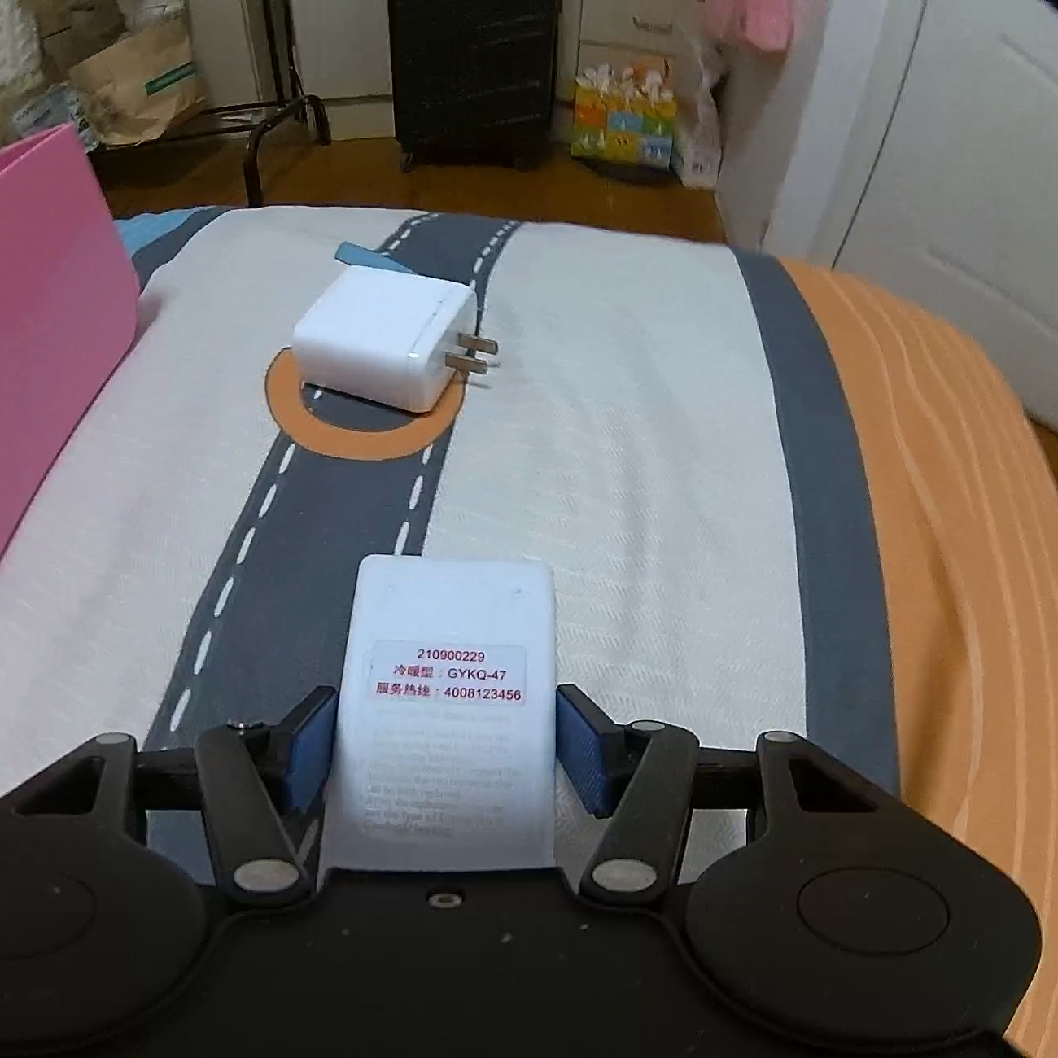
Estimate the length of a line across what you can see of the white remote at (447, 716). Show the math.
Actual size ~ 4.5 cm
Endpoints: (338, 711), (554, 721)
Size in the image = sqrt((554 - 338)**2 + (721 - 711)**2) = 216 px
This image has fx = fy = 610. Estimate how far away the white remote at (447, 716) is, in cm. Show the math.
Distance from the camera = focal length * actual size / size in the image = 610 * 4.5 / 216 = 12.7 cm
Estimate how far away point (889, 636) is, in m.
0.147
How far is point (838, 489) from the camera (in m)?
0.176
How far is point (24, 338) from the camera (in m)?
0.172
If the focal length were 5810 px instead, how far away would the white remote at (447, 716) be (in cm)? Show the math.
Distance from the camera = focal length * actual size / size in the image = 5810 * 4.5 / 216 = 121.0 cm
